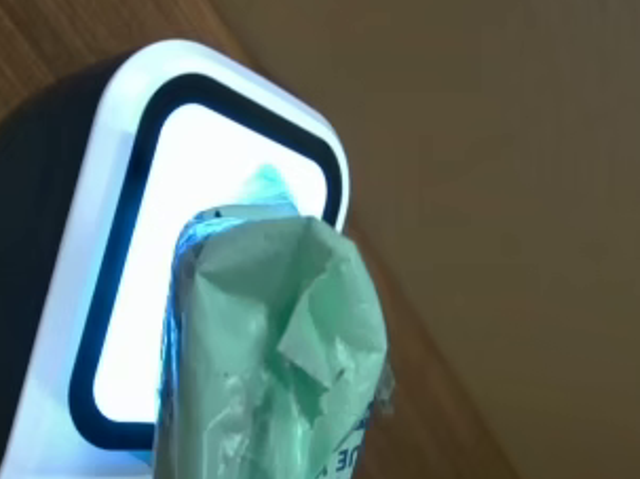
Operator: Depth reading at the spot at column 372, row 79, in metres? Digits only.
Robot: 0.312
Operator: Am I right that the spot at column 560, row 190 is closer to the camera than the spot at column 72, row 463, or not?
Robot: no
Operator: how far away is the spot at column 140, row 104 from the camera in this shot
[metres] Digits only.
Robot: 0.140
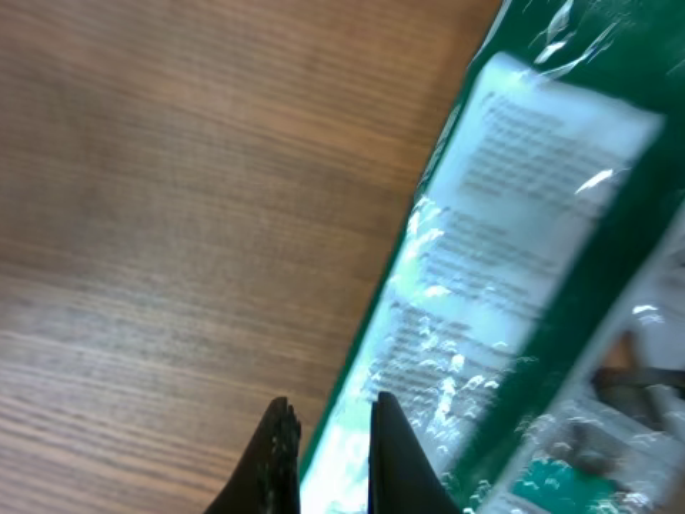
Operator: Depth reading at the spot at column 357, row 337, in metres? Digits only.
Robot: 0.159
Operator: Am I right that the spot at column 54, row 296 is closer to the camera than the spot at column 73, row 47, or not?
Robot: no
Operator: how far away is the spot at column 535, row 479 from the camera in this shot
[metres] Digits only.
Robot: 0.164
